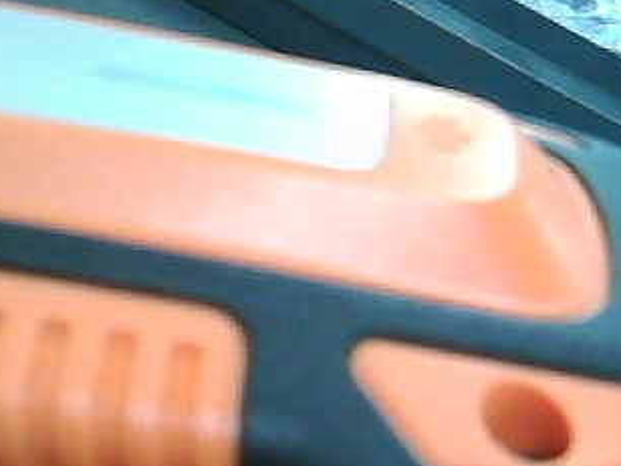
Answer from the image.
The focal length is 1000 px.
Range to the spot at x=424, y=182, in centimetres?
8.1 cm from the camera.
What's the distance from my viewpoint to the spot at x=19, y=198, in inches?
That's 3.0 in.
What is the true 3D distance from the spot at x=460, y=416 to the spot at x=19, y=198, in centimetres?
Estimated: 3.7 cm.
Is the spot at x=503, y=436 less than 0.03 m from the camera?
no
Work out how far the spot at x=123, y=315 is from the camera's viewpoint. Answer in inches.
It's roughly 2.8 in from the lens.
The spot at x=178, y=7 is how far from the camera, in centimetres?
Looks like 74.5 cm.
